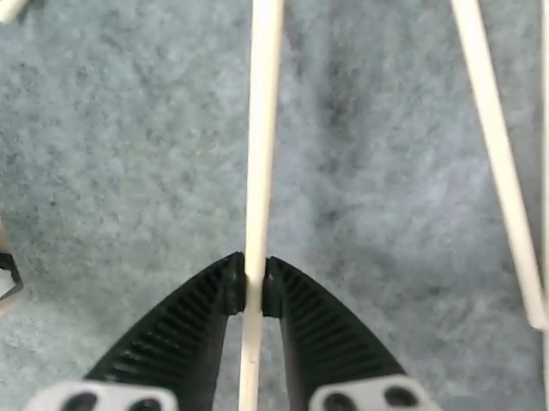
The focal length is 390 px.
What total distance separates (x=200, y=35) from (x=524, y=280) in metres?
0.15

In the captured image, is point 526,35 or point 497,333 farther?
point 497,333

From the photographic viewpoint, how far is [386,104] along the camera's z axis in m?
0.13

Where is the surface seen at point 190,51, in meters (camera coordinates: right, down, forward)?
(-0.028, -0.052, 0.133)

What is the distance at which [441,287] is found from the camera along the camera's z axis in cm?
16.4

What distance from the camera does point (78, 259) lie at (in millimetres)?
191

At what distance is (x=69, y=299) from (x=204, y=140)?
4.89 inches

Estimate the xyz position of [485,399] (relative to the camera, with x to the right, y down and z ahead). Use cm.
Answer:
(10.6, 9.8, 19.4)

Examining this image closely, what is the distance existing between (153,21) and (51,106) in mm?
57

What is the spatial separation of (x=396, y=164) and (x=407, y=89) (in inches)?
1.04

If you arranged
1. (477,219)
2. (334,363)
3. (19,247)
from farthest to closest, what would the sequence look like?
(19,247)
(477,219)
(334,363)

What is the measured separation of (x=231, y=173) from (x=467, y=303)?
0.11m

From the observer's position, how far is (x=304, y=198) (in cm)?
15.2

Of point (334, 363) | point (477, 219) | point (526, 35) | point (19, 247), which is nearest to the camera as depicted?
point (334, 363)

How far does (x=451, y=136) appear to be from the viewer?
0.13 m

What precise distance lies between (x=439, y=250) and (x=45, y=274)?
18.8 centimetres

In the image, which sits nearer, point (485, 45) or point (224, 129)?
point (485, 45)

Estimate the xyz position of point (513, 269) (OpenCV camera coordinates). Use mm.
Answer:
(95, 26, 154)

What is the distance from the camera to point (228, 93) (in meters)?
0.14

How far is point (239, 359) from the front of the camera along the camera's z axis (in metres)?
0.21

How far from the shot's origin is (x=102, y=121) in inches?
6.01

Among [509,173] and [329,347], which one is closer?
[329,347]

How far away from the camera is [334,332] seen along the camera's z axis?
96 mm
